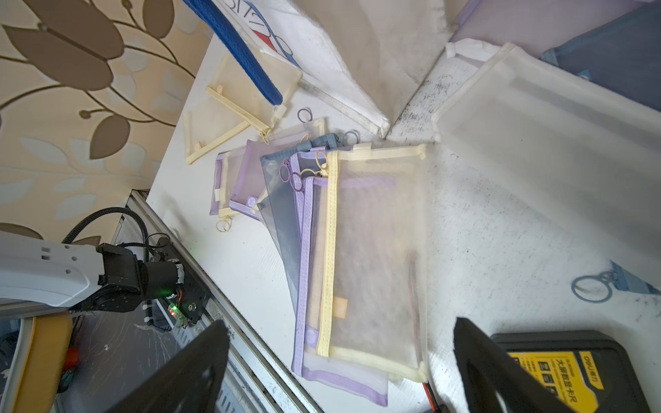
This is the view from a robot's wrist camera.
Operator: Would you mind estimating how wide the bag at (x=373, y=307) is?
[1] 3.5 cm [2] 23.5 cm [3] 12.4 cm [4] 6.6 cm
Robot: [3] 12.4 cm
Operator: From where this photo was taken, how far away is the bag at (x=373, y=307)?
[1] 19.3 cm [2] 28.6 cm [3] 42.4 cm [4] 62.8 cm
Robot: [2] 28.6 cm
